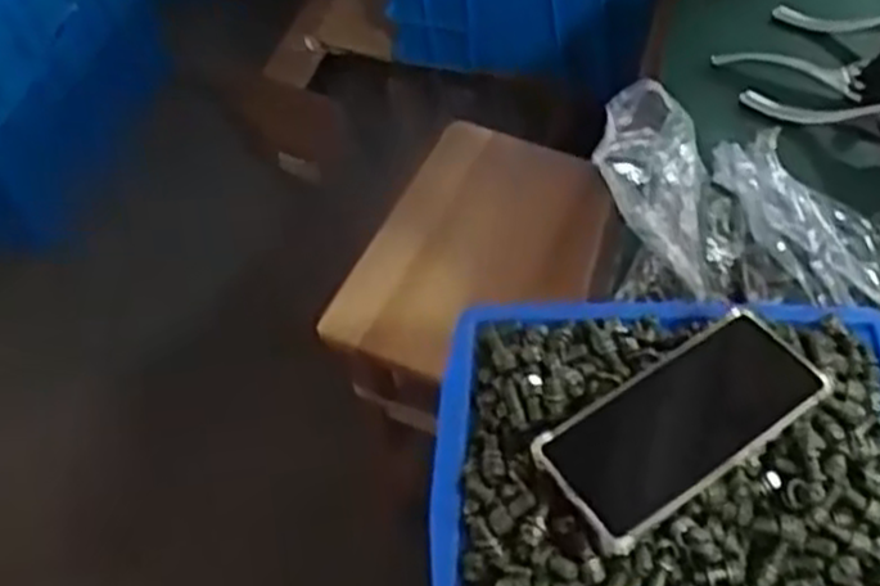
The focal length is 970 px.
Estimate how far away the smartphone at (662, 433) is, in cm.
55.4
